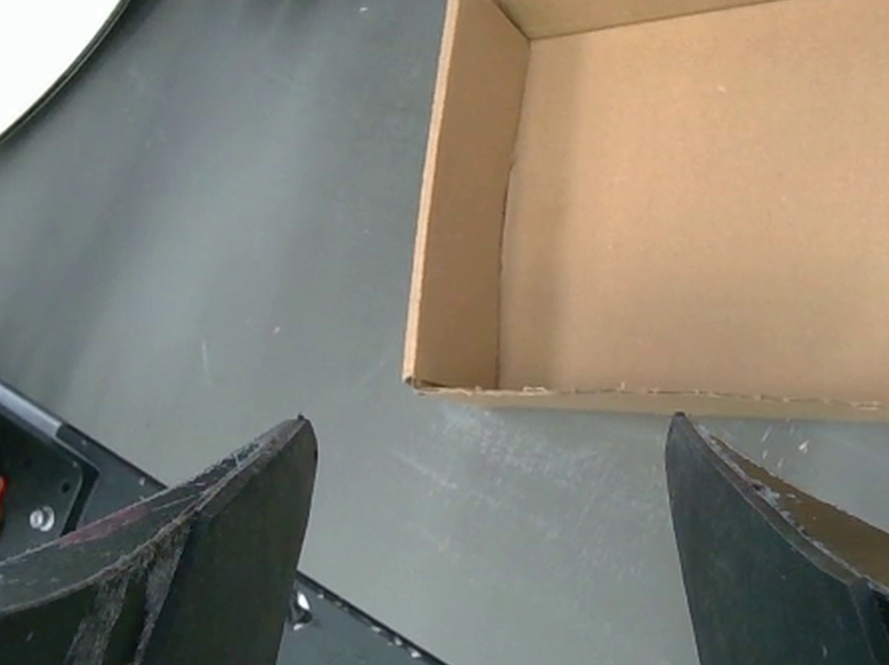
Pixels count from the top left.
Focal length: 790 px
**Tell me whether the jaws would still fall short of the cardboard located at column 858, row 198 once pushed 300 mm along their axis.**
No

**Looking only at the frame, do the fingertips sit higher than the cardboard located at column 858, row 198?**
No

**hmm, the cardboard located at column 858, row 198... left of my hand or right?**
right

